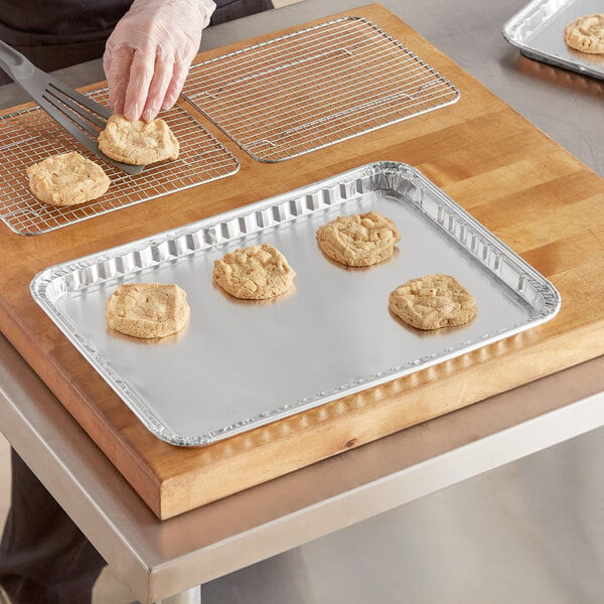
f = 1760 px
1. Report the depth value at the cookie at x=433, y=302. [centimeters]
Maybe 164.3 cm.
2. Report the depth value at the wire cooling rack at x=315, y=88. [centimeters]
Maybe 198.9 cm.
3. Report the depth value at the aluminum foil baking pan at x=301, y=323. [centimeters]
Maybe 165.8 cm.
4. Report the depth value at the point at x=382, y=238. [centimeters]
Maybe 173.9 cm.
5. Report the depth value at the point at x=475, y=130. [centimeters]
Maybe 191.1 cm.
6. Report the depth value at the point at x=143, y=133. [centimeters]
Maybe 184.6 cm.
